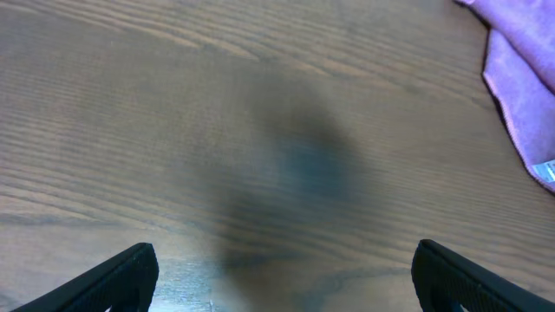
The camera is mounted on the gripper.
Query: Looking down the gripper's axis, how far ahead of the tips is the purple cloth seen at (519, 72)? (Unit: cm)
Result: approx. 27.1 cm
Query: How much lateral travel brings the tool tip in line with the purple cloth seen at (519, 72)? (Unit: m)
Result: 0.284 m right
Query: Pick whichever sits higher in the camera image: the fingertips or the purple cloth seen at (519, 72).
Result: the purple cloth seen at (519, 72)
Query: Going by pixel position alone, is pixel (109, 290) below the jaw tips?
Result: yes
